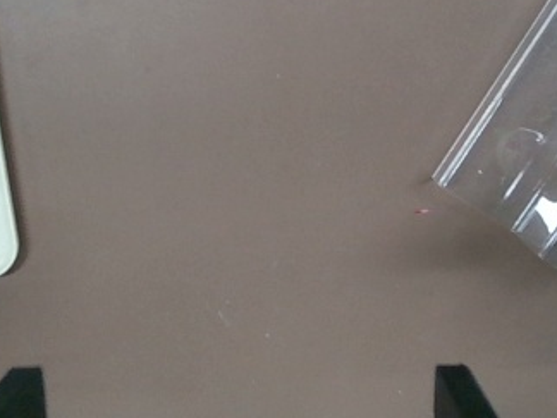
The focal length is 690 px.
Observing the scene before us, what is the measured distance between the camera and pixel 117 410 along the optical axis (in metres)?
0.681

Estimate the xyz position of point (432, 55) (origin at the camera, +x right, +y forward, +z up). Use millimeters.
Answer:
(131, 567, 130)

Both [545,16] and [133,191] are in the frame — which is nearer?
[545,16]

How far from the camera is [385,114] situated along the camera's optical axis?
1.916 feet

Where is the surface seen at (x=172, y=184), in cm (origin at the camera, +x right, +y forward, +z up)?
(-9.5, 61.4, 2.2)

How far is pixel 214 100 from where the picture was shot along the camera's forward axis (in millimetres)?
591

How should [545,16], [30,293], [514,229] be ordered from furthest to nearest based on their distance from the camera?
[30,293] → [514,229] → [545,16]

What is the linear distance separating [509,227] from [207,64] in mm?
302

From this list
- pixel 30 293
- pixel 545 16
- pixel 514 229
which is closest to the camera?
pixel 545 16

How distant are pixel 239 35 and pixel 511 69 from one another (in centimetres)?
23.1

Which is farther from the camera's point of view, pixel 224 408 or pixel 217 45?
pixel 224 408

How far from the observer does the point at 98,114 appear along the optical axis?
0.600 meters

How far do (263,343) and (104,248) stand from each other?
0.563 ft

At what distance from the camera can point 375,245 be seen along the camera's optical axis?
2.024ft

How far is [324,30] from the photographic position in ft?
1.862

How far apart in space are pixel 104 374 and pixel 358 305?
0.823 feet

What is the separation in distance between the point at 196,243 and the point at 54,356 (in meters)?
0.181

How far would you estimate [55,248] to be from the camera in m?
0.638

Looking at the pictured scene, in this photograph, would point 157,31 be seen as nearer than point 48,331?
Yes

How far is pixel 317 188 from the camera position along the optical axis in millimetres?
607

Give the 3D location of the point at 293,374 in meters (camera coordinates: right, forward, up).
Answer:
(0.014, 0.657, -0.153)

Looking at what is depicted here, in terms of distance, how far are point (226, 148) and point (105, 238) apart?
0.141 metres

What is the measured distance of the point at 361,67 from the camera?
57.5cm
